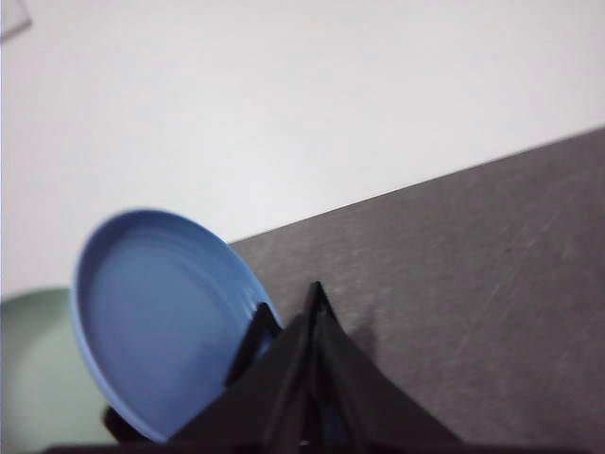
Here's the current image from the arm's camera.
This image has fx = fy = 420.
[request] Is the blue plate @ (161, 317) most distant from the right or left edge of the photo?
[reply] right
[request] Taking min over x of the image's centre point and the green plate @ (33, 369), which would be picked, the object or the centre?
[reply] the object
